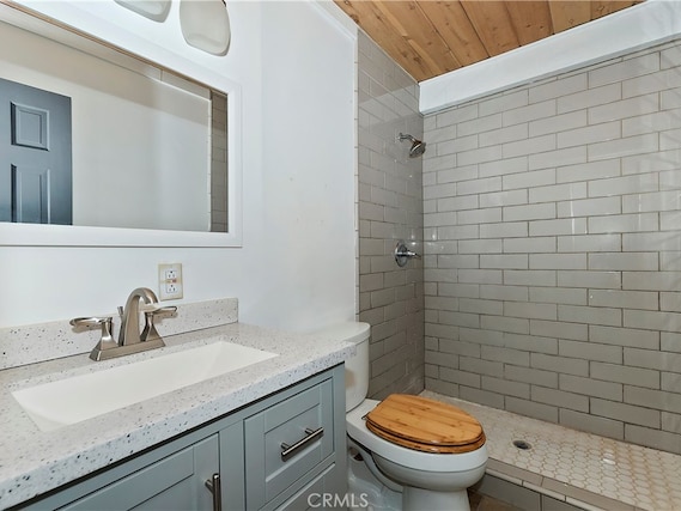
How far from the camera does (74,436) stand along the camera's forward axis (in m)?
0.50

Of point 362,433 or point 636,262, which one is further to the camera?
point 636,262

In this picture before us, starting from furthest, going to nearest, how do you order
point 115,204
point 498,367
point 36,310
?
1. point 498,367
2. point 115,204
3. point 36,310

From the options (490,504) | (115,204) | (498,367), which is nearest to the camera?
(115,204)

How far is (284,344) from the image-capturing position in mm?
985

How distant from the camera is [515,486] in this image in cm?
159

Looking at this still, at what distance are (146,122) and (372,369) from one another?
1601mm

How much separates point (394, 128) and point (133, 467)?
2179mm

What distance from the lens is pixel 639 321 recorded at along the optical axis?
6.08ft

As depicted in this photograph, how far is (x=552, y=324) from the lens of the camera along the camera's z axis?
2.10 metres

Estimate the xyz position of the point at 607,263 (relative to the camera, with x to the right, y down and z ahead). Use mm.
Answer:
(1488, 47, 1932)

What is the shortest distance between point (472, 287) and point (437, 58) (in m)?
1.52

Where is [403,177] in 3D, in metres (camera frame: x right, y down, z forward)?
(0.43, -0.53, 2.36)

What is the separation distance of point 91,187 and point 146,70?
42 centimetres

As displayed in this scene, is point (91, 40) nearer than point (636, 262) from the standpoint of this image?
Yes

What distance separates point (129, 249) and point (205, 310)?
1.00 ft

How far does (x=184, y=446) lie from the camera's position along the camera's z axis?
591 millimetres

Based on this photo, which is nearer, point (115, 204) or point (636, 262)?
point (115, 204)

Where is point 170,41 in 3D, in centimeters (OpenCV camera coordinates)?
(-55, -69, 114)

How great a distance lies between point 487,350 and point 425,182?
1.26 m

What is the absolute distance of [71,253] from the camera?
0.92 metres

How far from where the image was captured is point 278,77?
4.93 feet

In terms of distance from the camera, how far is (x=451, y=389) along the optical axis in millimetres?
2471
